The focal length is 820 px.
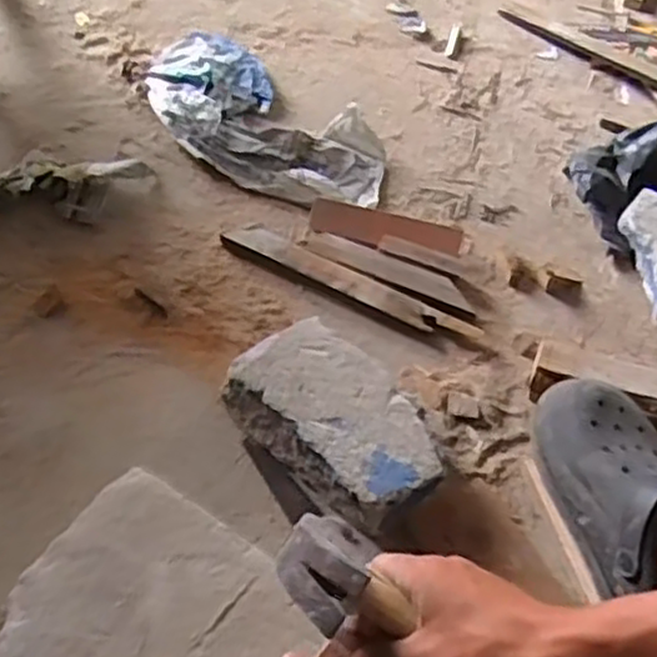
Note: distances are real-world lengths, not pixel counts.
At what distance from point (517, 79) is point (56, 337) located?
0.70m

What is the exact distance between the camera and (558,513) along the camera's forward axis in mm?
730

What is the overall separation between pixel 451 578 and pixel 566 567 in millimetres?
319

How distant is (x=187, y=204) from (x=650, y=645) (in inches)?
28.49

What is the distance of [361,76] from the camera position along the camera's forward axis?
110.5 centimetres

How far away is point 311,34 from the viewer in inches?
45.18

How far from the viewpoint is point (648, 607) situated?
1.300 feet

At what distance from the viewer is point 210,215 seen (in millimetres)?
958

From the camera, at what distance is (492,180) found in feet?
3.30

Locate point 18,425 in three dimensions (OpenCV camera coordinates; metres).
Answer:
(-0.305, 0.095, 0.808)

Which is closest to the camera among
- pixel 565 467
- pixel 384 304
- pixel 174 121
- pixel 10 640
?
pixel 10 640

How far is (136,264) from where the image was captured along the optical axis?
90.6cm

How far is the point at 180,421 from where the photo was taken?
0.81 meters

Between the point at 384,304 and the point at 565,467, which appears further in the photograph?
the point at 384,304

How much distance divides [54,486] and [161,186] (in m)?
0.39

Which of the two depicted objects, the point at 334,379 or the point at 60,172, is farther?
the point at 60,172

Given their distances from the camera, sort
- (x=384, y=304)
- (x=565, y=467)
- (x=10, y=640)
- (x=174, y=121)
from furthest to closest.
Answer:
(x=174, y=121) → (x=384, y=304) → (x=565, y=467) → (x=10, y=640)

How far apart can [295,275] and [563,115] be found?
0.45 m

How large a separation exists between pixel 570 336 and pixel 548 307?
40 millimetres

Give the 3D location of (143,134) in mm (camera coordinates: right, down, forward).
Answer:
(-234, -245, 1025)

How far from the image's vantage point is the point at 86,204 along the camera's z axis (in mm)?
945

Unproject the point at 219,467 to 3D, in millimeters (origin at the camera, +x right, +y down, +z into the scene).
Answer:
(-105, 134, 789)

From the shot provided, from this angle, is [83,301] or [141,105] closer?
[83,301]
